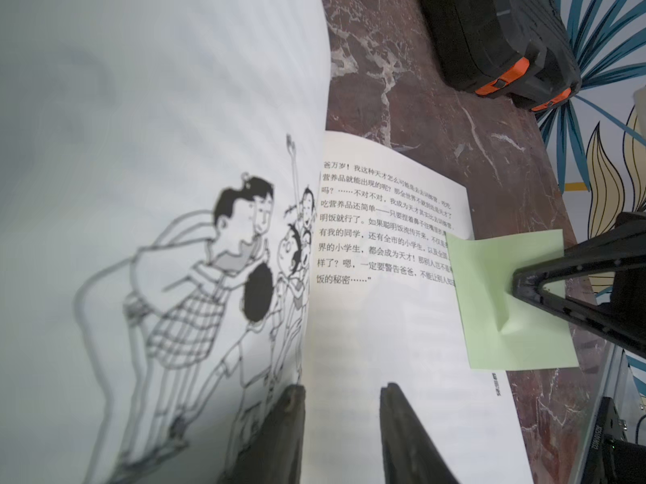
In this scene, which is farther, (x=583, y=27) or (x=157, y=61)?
(x=583, y=27)

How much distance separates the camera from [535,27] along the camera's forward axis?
302mm

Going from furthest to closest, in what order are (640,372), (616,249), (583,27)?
1. (640,372)
2. (583,27)
3. (616,249)

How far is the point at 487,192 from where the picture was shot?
31.8 centimetres

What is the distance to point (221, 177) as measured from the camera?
69 mm

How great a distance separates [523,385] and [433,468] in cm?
29.6

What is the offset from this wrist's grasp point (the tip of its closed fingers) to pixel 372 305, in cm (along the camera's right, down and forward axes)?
(1.8, -2.1, 3.7)

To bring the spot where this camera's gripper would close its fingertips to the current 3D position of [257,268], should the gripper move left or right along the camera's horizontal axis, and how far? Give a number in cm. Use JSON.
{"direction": "left", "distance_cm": 2.4}

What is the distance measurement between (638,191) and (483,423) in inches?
23.78

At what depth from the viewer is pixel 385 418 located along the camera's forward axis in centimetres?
8.3

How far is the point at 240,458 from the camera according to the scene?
0.069m

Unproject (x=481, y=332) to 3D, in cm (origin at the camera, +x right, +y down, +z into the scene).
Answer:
(10.0, 5.3, 16.3)

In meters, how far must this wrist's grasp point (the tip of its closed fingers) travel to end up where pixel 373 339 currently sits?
0.037

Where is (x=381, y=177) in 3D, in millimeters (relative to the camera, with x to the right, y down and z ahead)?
(38, -39, 172)

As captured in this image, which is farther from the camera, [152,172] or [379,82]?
[379,82]

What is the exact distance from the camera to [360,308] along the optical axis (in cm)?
13.0

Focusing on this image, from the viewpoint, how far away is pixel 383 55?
251 mm

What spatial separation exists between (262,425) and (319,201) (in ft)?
0.327

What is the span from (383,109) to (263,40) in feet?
0.581

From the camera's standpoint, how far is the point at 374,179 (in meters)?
0.168

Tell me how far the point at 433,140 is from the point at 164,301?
279mm

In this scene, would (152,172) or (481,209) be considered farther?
(481,209)

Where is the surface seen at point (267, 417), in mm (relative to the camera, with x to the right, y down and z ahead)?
(-16, 48, 80)

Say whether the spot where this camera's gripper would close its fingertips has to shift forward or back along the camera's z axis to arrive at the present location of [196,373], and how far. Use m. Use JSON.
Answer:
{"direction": "back", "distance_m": 0.028}

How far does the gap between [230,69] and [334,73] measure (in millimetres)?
162

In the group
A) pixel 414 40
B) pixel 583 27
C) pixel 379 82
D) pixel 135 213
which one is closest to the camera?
pixel 135 213

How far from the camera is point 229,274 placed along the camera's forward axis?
6.7 centimetres
